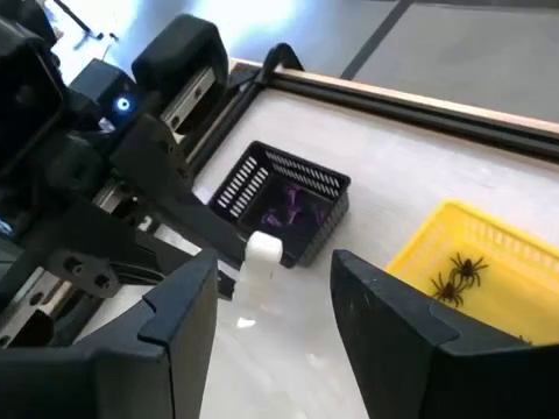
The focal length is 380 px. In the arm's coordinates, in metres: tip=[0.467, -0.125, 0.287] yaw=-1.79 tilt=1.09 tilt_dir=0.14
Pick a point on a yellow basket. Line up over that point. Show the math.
Yellow basket: at (494, 279)
Where the gripper would land: (454, 404)
Error right in the image ≈ 0.058 m
Error up in the image ≈ 0.090 m
Image right, in the arm's axes = (cos(yaw), sin(yaw)) = (cos(-1.79), sin(-1.79)) = (-0.217, -0.976)
Image up, in the arm's axes = (-sin(yaw), cos(yaw)) = (0.976, -0.217)
Move = error right * image right + error up * image up = 0.058 * (-0.217, -0.976) + 0.090 * (0.976, -0.217) = (0.075, -0.076) m
Goal = tip + move = (0.467, -0.125) + (0.075, -0.076) = (0.542, -0.201) m
Length of the move = sqrt(0.075^2 + (-0.076)^2) = 0.107 m
Lined up before moving (within 0.02 m)? 0.107 >= 0.02, so no
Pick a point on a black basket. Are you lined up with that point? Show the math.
Black basket: at (284, 204)
Where the gripper would land: (454, 404)
Error right in the image ≈ -0.128 m
Error up in the image ≈ 0.234 m
Image right, in the arm's axes = (cos(yaw), sin(yaw)) = (cos(-1.79), sin(-1.79)) = (-0.217, -0.976)
Image up, in the arm's axes = (-sin(yaw), cos(yaw)) = (0.976, -0.217)
Move = error right * image right + error up * image up = -0.128 * (-0.217, -0.976) + 0.234 * (0.976, -0.217) = (0.256, 0.074) m
Goal = tip + move = (0.467, -0.125) + (0.256, 0.074) = (0.723, -0.051) m
Length of the move = sqrt(0.256^2 + 0.074^2) = 0.266 m
Lined up (within 0.02 m)? 0.266 >= 0.02, so no
